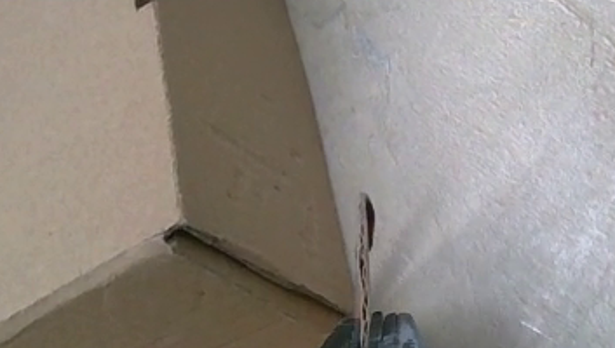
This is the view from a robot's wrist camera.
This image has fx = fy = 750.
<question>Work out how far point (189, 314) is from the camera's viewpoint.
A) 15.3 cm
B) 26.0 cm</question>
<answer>A) 15.3 cm</answer>
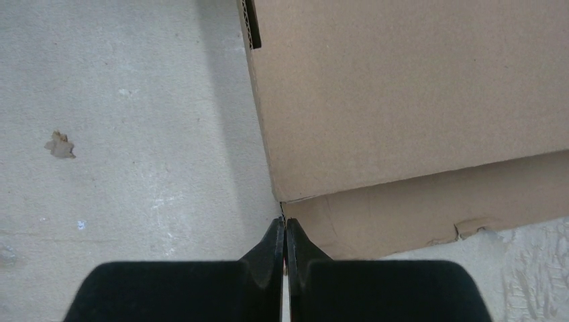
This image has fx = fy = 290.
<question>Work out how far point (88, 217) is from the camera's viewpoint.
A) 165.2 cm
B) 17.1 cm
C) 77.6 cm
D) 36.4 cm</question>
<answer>B) 17.1 cm</answer>
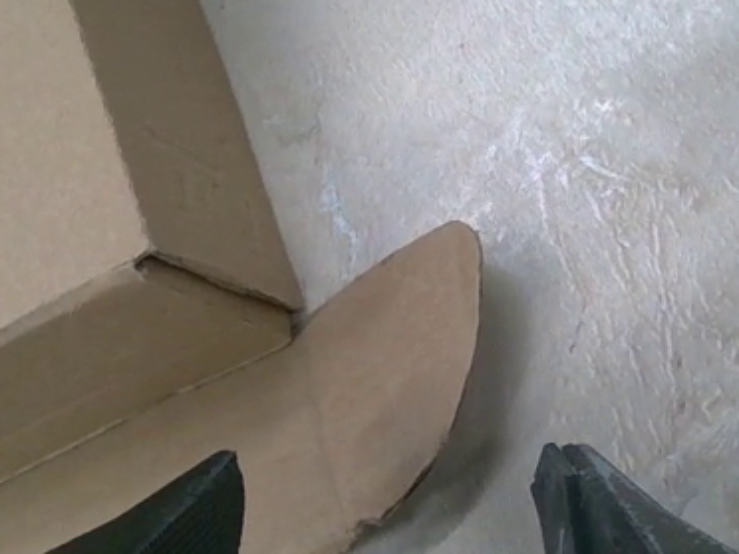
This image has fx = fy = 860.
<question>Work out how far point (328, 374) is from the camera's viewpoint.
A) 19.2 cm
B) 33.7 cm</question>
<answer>A) 19.2 cm</answer>
